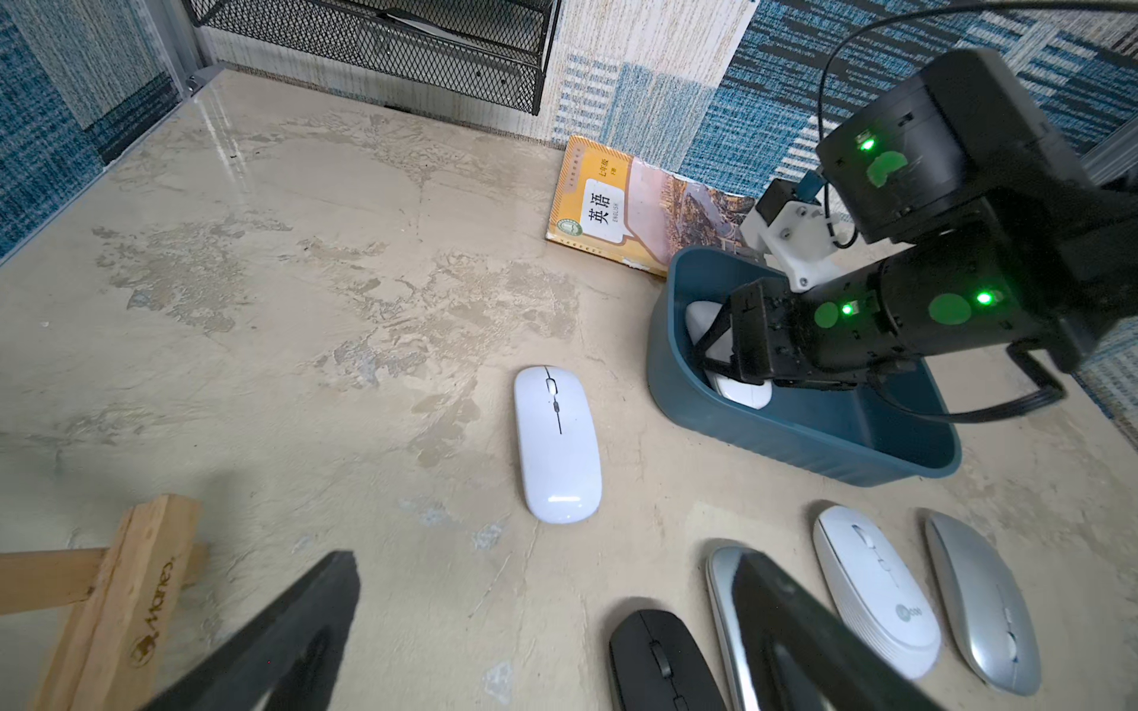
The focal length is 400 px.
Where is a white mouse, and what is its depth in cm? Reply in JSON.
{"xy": [551, 406], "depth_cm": 28.4}
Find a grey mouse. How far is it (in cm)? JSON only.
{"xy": [990, 620], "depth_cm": 29.0}
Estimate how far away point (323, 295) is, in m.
0.319
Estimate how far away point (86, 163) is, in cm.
38.1
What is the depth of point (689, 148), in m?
0.555
